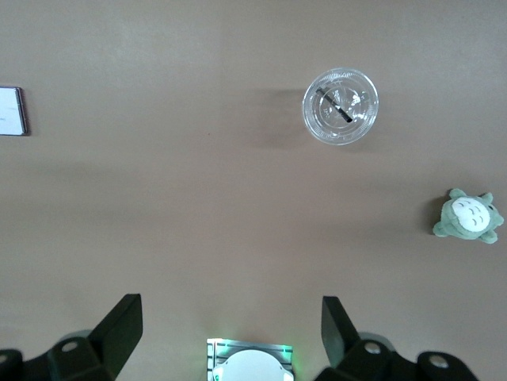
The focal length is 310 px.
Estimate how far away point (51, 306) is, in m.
0.707
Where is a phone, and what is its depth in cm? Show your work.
Pixel: (12, 111)
Edges: (14, 86), (14, 135)
Span in the image = 135 - 86 = 49 px
Actual span ≈ 8.9 cm
Depth = focal length * actual span / span in the image = 310 * 8.9 / 49 = 56.3 cm
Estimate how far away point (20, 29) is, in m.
0.532
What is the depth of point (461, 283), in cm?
61.9
